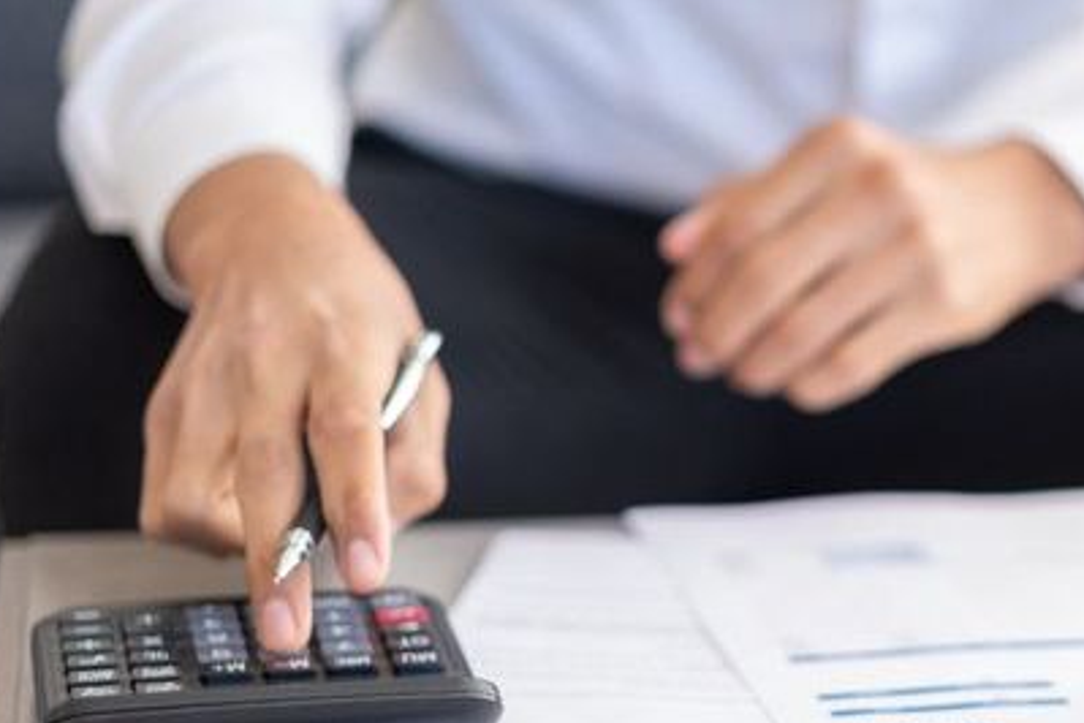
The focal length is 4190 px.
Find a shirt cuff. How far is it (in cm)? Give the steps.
Position in the image: (213, 145)
Endpoints: (88, 210), (340, 85)
Size in the image = √((340 − 88)² + (210 − 85)²) = 281 px
Real size ≈ 10.7 cm
Distance from the camera = focal length × real size / size in the image = 4190 × 10.7 / 281 = 159.5 cm
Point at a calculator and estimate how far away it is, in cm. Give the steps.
Position in the image: (254, 689)
Endpoints: (36, 689), (487, 683)
Size in the image = √((487 − 36)² + (689 − 683)²) = 451 px
Real size ≈ 12.6 cm
Distance from the camera = focal length × real size / size in the image = 4190 × 12.6 / 451 = 117.1 cm
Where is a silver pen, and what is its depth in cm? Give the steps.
Position in the image: (387, 419)
Endpoints: (275, 580), (436, 332)
Size in the image = √((436 − 275)² + (580 − 332)²) = 296 px
Real size ≈ 9.2 cm
Distance from the camera = focal length × real size / size in the image = 4190 × 9.2 / 296 = 130.2 cm
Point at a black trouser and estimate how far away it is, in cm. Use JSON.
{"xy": [680, 436], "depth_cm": 161.8}
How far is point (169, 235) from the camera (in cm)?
153.0
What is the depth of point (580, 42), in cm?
178.2
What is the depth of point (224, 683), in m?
1.169
